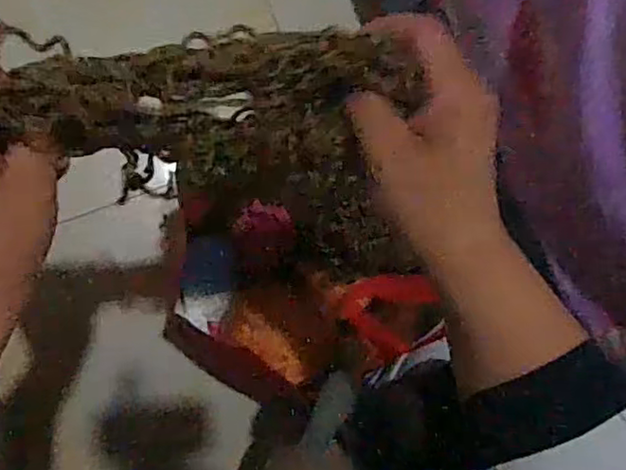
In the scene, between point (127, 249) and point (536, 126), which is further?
point (127, 249)

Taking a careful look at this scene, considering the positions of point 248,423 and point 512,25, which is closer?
point 512,25

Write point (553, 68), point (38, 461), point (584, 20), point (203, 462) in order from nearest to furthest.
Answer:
1. point (584, 20)
2. point (553, 68)
3. point (38, 461)
4. point (203, 462)

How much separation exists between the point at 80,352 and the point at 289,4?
1.547 ft

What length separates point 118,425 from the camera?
27.81 inches

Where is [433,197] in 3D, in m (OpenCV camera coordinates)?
(0.054, -0.017, 0.292)

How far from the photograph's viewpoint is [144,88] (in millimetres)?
266

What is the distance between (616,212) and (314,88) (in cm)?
33.1

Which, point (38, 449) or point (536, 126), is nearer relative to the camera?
point (536, 126)

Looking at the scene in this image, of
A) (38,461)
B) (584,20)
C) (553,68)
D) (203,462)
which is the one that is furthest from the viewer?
(203,462)

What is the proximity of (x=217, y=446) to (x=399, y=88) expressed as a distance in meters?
0.563

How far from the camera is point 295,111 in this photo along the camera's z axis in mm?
287

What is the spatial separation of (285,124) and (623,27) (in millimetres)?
299

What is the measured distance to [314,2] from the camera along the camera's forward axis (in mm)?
764

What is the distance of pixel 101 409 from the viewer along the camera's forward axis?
0.701 metres

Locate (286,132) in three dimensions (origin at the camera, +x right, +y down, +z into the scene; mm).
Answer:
(-12, -47, 293)

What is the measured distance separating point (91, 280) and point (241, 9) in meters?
0.364

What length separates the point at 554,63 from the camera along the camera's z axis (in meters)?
0.524

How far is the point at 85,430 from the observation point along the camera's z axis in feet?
2.266

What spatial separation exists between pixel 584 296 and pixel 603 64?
0.660ft

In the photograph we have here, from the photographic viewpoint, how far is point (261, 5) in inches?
29.90

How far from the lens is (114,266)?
71.1cm

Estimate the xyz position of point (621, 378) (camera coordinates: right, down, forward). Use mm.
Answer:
(257, 120, 546)
